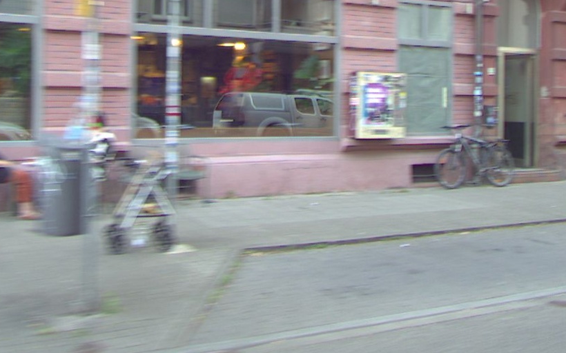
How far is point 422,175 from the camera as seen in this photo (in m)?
12.1

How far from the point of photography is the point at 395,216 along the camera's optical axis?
8.60 metres

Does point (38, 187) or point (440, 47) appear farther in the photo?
point (440, 47)

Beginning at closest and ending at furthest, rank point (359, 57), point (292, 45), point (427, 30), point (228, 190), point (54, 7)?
point (54, 7)
point (228, 190)
point (359, 57)
point (427, 30)
point (292, 45)

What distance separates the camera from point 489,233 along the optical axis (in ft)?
26.9

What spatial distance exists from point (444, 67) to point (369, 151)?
2.20 m

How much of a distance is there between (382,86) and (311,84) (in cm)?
111

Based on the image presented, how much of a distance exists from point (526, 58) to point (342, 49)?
4719 mm

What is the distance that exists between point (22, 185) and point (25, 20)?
224cm

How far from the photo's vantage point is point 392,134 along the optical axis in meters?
11.5

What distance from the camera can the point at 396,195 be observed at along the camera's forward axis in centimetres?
1018

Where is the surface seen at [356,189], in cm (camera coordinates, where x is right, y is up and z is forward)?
(110, -17, 1071)

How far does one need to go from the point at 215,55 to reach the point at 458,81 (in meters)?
5.68

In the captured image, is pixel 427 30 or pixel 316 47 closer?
pixel 316 47

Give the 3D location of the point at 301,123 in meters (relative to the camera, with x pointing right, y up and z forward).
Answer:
(0.28, 0.82, 10.84)

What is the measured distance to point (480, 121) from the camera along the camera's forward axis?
12471 millimetres

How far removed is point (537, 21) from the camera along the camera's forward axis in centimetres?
1355

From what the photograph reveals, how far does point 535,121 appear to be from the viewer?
45.3ft

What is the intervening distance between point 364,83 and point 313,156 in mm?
1374

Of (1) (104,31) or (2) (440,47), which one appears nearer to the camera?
(1) (104,31)

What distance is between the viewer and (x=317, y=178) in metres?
10.8

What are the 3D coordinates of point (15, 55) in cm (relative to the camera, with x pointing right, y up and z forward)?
(-343, 147, 831)

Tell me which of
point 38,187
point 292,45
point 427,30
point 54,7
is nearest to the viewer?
point 38,187
